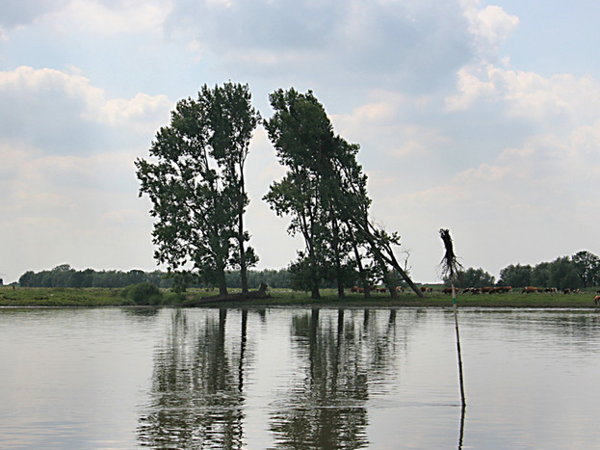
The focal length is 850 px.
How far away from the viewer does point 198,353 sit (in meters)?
31.9

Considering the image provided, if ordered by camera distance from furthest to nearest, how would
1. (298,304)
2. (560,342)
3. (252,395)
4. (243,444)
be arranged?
(298,304) → (560,342) → (252,395) → (243,444)

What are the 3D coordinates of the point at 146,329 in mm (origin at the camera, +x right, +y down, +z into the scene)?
(-8547, 5808, 46776)

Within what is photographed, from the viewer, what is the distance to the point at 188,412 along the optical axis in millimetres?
18406

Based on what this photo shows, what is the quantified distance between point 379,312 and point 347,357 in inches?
1371

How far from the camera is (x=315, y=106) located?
76.7 m

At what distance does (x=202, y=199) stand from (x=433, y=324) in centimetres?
3469

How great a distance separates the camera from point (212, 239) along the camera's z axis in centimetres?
7752

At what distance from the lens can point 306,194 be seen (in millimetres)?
75961

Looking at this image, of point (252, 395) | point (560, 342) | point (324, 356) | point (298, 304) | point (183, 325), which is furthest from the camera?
point (298, 304)

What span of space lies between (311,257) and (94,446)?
61.5 m

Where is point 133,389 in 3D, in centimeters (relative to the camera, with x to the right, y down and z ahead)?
(-438, 433, 2198)

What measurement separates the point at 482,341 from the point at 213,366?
48.1 feet

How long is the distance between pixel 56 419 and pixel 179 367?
9.78 metres

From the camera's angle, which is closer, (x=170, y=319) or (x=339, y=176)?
(x=170, y=319)

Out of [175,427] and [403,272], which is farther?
[403,272]

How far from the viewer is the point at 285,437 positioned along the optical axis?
15745 mm

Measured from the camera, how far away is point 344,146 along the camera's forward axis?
77.7m

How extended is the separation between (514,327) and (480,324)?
3.25 metres

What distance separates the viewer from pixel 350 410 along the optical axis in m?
18.8

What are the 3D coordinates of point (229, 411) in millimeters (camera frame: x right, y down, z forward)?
(-1546, 4113, 18491)

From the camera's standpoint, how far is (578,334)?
4216cm

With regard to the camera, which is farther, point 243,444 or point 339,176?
point 339,176
